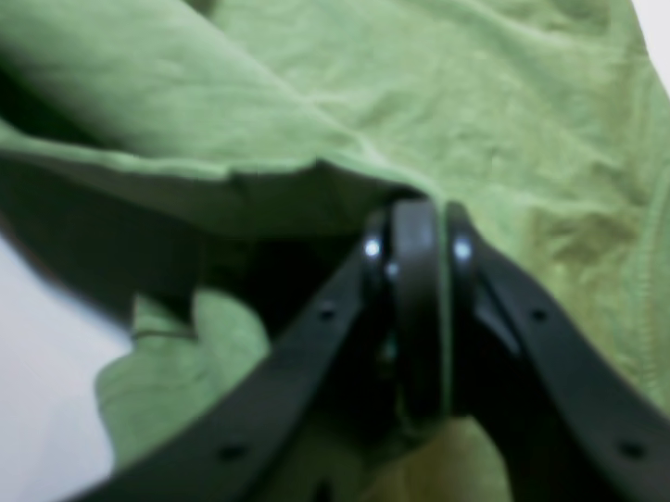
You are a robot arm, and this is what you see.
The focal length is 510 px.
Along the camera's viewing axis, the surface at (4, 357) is 17.3 centimeters out.
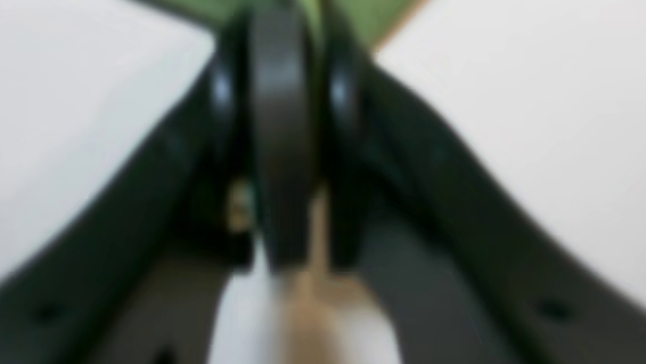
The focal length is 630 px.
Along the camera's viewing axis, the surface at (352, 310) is 13.9 centimeters out.
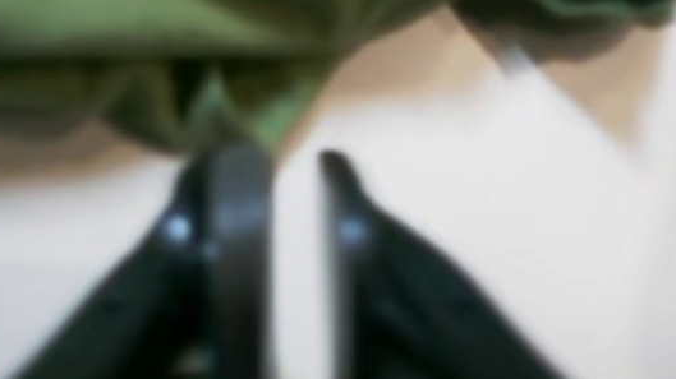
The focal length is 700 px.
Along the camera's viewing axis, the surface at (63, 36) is 13.3 centimeters out.
